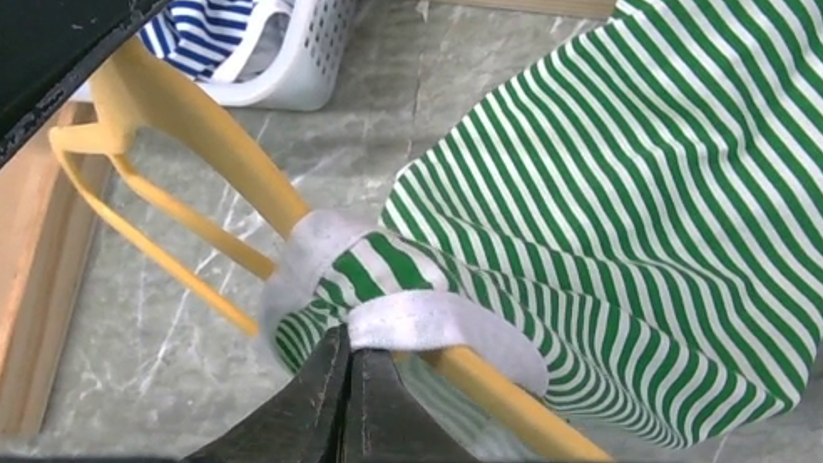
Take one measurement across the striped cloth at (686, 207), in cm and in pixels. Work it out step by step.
Actual size ≈ 19.4 cm
Endpoints: (535, 64), (821, 335)
Size in the image = √((821 − 535)² + (335 − 64)²) = 394 px
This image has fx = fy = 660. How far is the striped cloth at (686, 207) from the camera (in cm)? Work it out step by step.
Distance from the camera = focal length × actual size / size in the image = 660 × 19.4 / 394 = 32.5 cm
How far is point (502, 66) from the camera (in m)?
0.429
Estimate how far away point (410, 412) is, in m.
0.096
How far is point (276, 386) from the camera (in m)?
0.452
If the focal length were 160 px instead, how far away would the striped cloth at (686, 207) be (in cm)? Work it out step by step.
Distance from the camera = focal length × actual size / size in the image = 160 × 19.4 / 394 = 7.9 cm
